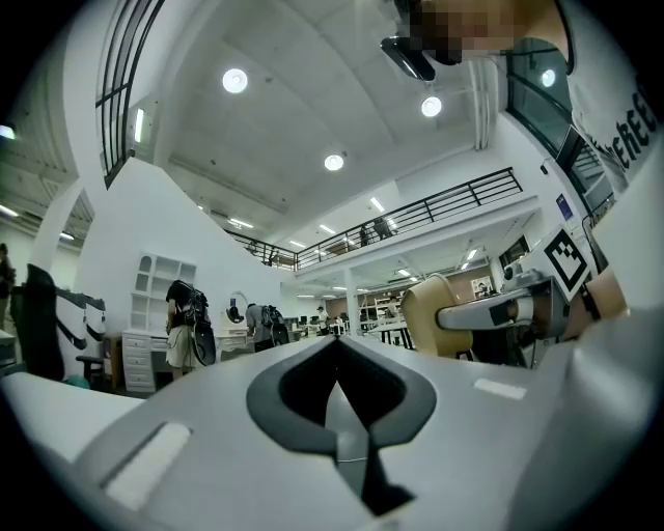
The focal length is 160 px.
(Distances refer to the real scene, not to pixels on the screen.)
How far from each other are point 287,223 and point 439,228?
585.9 cm

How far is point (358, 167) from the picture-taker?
191.43 inches

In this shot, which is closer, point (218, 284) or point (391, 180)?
point (218, 284)

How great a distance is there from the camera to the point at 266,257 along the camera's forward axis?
547.7cm

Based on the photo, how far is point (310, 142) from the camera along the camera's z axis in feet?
13.47

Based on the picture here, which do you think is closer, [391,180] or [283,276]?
[391,180]

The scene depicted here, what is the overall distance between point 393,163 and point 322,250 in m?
3.88

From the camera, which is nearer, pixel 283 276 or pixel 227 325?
pixel 227 325

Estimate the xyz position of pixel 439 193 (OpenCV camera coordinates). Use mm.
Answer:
(2688, -1734, 3372)

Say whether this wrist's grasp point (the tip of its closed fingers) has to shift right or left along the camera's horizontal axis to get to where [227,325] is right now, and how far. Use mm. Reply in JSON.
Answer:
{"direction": "left", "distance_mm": 1864}

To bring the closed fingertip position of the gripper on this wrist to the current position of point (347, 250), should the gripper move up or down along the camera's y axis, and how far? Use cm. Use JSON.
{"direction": "up", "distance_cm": 41.0}

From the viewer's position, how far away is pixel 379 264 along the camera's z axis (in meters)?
4.58

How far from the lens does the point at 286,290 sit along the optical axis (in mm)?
6490

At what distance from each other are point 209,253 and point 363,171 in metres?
4.93

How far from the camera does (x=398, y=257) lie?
409.7cm

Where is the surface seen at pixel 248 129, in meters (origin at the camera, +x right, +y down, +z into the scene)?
(-2.427, -3.783, 3.351)

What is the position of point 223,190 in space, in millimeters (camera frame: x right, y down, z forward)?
(-4278, -2772, 5068)

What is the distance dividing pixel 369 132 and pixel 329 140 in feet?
4.13

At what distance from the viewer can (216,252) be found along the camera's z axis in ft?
8.18

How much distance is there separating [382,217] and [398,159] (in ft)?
6.57

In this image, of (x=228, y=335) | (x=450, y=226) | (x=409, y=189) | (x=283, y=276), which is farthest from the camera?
(x=283, y=276)

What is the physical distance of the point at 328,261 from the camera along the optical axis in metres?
4.82

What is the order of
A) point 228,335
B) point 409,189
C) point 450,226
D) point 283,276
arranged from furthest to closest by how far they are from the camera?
point 283,276, point 409,189, point 450,226, point 228,335

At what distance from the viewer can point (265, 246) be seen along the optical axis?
5.17m

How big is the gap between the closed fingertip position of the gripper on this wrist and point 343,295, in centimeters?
851.1

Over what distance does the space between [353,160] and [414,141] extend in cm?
210.3

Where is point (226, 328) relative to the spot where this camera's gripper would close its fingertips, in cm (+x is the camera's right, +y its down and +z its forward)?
(-186.8, 111.3, 219.4)
